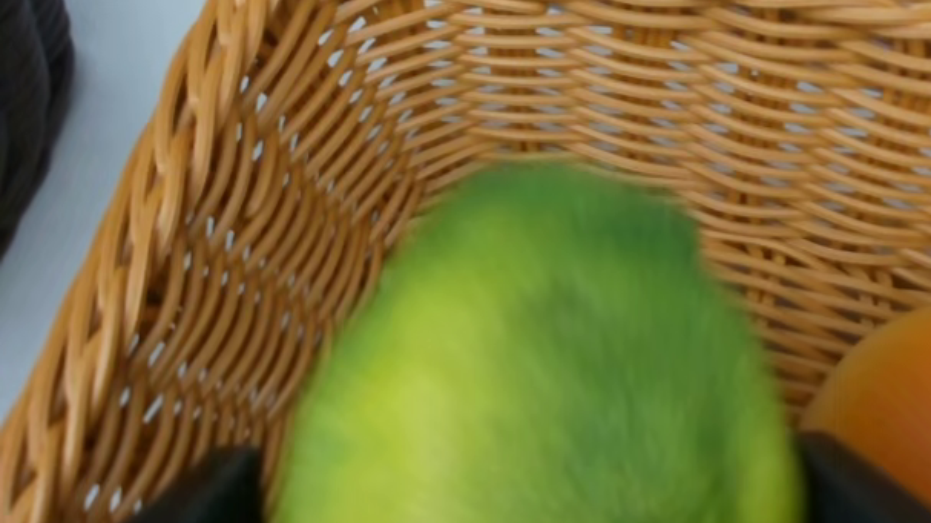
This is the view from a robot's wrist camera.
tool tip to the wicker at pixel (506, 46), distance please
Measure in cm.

10 centimetres.

